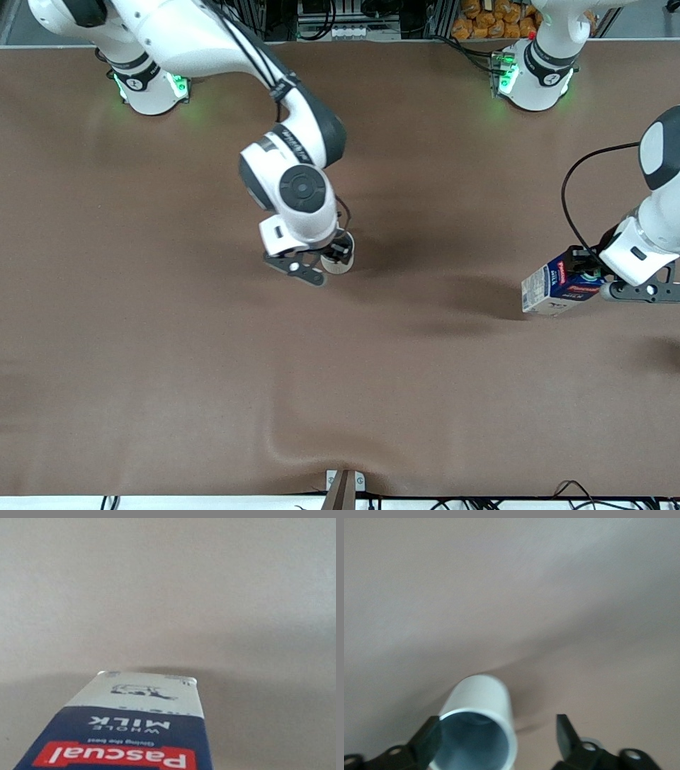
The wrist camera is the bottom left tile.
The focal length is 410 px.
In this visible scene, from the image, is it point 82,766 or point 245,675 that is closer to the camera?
point 82,766

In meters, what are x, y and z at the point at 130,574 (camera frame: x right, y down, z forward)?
(-0.034, -0.063, 0.384)

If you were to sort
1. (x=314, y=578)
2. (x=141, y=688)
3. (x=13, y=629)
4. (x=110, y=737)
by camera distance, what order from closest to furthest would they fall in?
(x=110, y=737), (x=141, y=688), (x=13, y=629), (x=314, y=578)

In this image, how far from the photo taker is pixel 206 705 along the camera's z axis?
39.8cm

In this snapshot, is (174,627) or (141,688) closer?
(141,688)

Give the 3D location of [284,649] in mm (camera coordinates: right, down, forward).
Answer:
(112, 6, 402)

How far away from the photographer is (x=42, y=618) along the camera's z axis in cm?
37.9

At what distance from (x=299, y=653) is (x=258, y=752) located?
0.10 m

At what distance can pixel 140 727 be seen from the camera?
0.570 feet

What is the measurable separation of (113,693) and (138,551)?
0.624ft

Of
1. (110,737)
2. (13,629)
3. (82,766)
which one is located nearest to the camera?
(82,766)

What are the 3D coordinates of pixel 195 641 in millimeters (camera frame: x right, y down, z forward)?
(26, -1, 394)

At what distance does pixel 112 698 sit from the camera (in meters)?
0.22

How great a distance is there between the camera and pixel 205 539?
0.39m

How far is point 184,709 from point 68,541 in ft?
0.76

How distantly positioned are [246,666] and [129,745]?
265mm

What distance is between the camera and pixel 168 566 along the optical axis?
15.25 inches

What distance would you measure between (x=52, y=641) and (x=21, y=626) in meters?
0.03

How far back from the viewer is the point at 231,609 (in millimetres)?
395

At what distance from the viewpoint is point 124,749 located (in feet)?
0.48

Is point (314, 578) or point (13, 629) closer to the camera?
point (13, 629)

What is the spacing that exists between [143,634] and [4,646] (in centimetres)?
13.1

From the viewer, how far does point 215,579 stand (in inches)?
15.44
